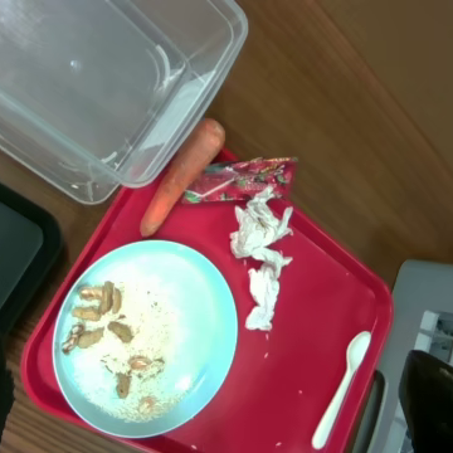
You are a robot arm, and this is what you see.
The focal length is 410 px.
- Quick one: fingertip distance to the white tissue located at (262, 228)? No need to be exact. Use a full sentence.
- The gap between the jaw tips and the white tissue located at (262, 228) is about 14 inches.
- Along the gripper's pointing direction, would the pale blue plate located at (167, 259) lie beyond a 6 inches advance?
- Yep.
- Estimate how much forward motion is left before the fingertips draw even with the large red serving tray located at (262, 414). No need to be exact. Use a full sentence.
- Counting only the direction the gripper points, the large red serving tray located at (262, 414) is ahead of the jaw tips by 10 inches.
- What's the sideways correction so the jaws line up with the red wrapper located at (232, 181)? No need to be exact. Use a full sentence.
- Taken left-right from the claw, the red wrapper located at (232, 181) is located 1 inch to the right.
